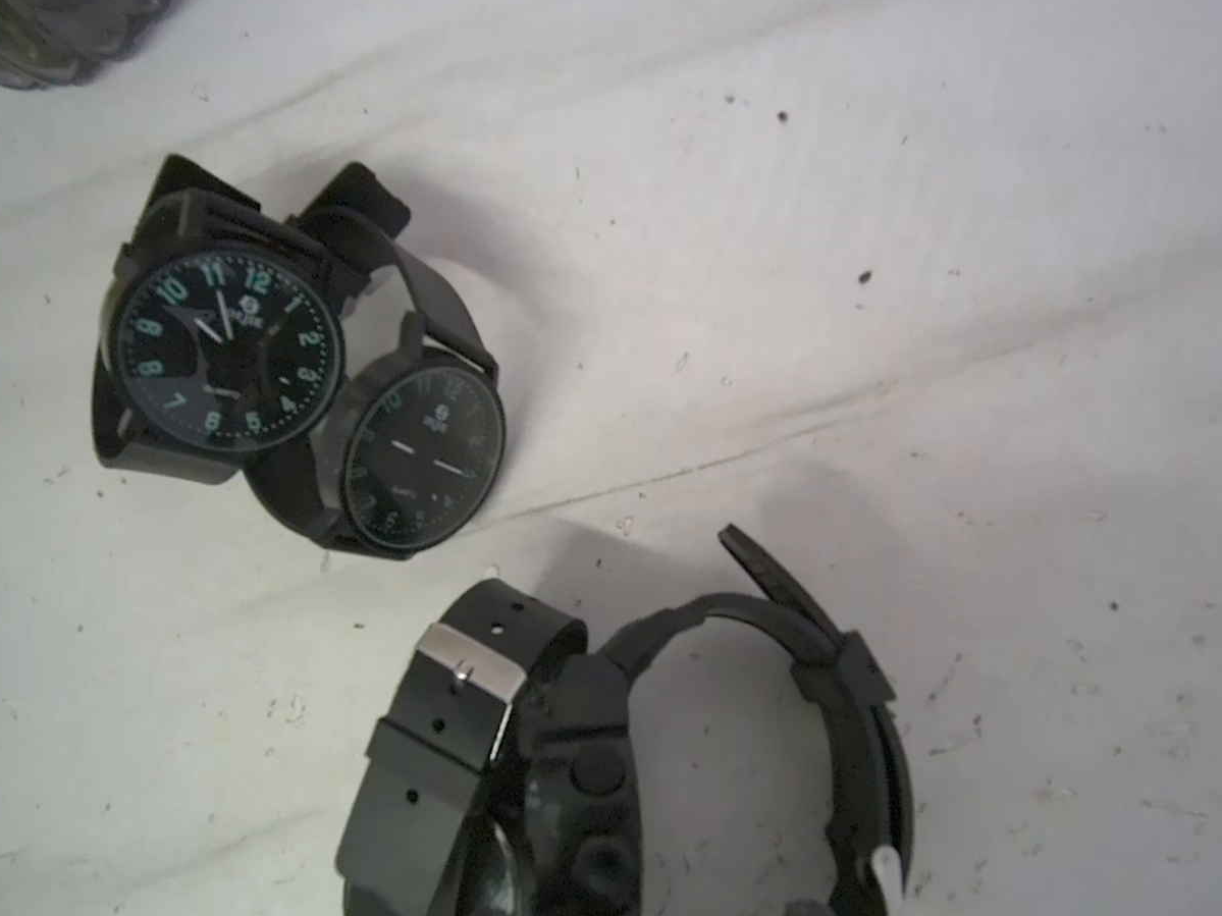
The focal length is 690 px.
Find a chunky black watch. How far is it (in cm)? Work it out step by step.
Pixel: (222, 394)
Edge pixels: (258, 497), (376, 177)
Span in the image = √((376 − 258)² + (497 − 177)²) = 341 px
Physical span ≈ 7.2 cm
Depth = focal length × physical span ÷ span in the image = 690 × 7.2 ÷ 341 = 14.6 cm
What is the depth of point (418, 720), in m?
0.120
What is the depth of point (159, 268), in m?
0.118
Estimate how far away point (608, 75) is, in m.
0.174
